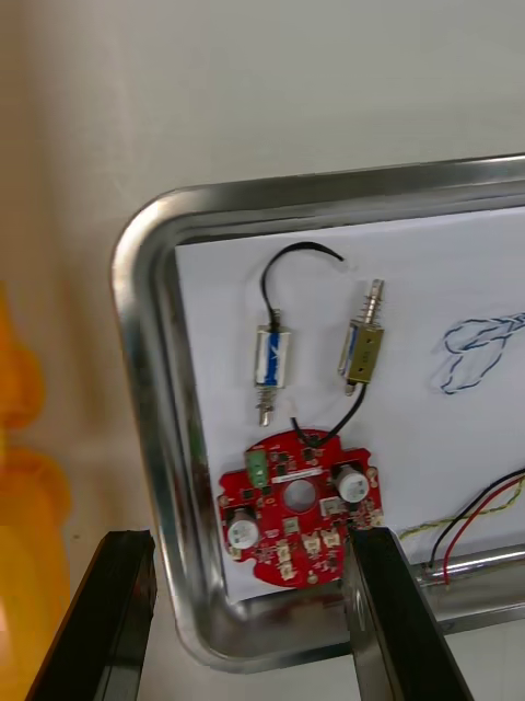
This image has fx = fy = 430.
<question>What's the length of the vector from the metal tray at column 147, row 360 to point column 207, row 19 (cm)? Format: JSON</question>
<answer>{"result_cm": 15.6}</answer>
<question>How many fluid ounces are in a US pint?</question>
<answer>There are 16 US fluid ounces in a US pint.</answer>
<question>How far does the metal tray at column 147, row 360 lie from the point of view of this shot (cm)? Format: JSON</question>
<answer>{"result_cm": 19.3}</answer>
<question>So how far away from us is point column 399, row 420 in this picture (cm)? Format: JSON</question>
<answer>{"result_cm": 24.4}</answer>
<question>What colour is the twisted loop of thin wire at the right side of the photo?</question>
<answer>Blue and white</answer>
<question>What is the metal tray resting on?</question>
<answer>It is resting on a plain, pale, smooth surface.</answer>
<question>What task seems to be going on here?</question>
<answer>Picking up or sorting electronic parts</answer>
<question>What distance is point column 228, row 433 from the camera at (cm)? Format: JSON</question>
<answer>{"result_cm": 23.3}</answer>
